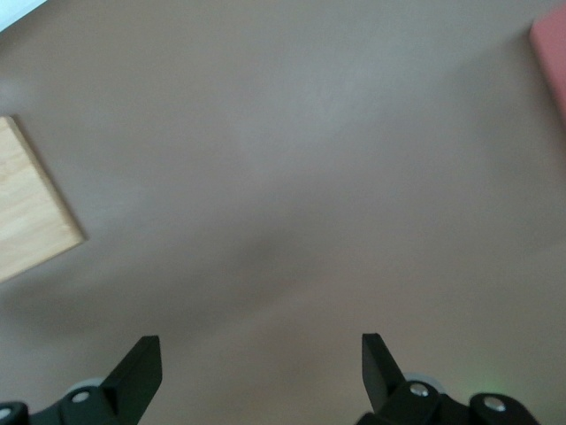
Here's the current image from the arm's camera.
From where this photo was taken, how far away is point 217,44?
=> 53.5 cm
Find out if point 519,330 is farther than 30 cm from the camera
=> Yes
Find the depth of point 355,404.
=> 64.6 cm
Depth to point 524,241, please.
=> 56.8 cm
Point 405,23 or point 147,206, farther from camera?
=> Point 147,206
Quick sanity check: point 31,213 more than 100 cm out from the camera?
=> No
